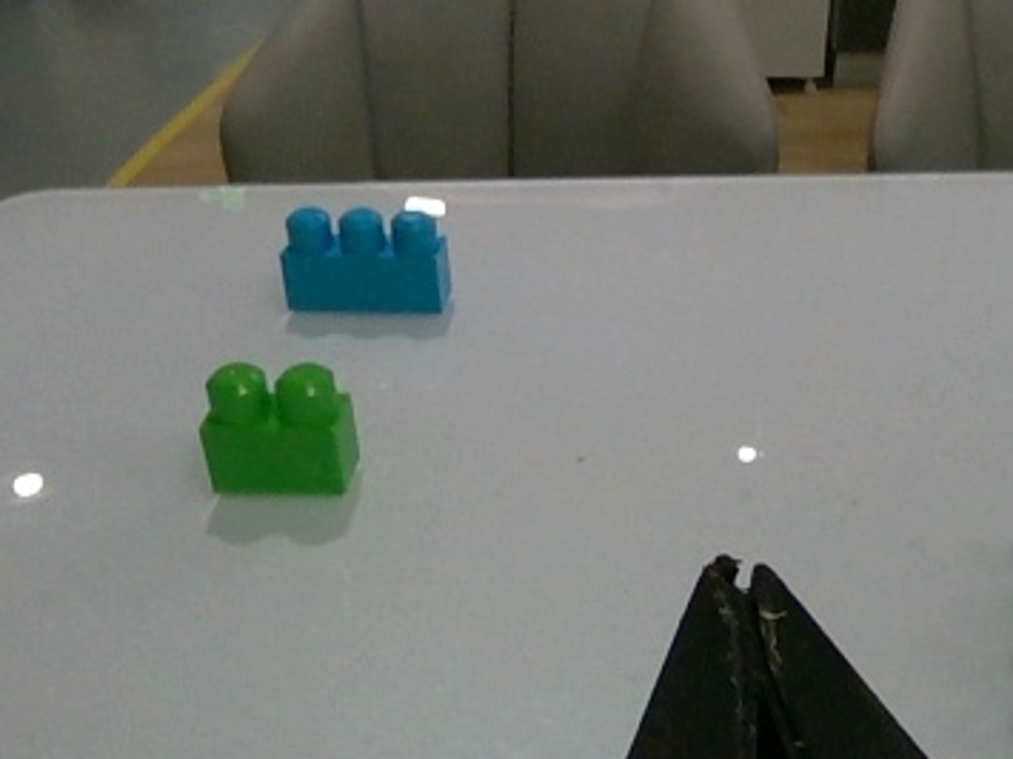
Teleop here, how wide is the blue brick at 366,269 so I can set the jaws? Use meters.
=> about 0.061 meters
